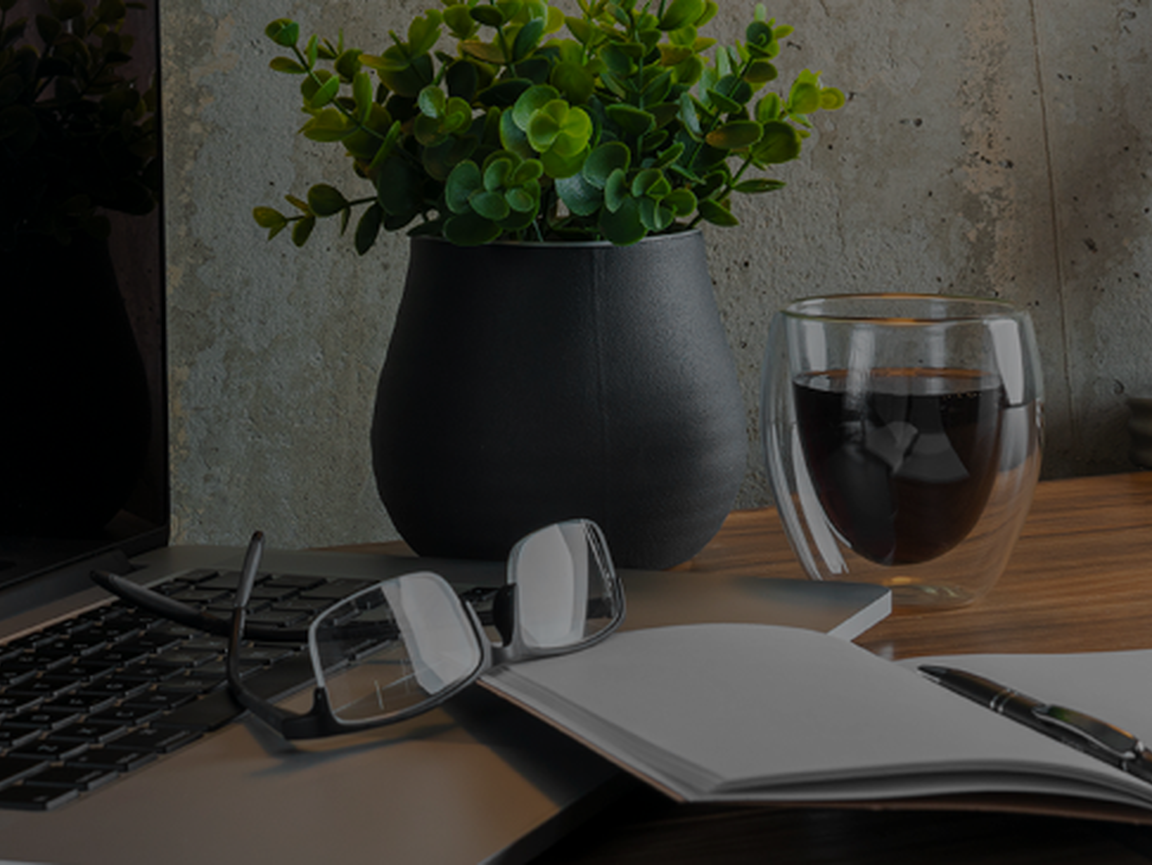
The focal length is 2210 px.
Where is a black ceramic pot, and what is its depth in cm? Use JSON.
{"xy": [558, 399], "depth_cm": 82.3}
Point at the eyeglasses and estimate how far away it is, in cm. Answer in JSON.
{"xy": [416, 629], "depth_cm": 59.1}
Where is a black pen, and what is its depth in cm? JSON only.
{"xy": [1065, 726], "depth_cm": 54.6}
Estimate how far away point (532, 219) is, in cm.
83.0
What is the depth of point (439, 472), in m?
0.837
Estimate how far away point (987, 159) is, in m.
1.138
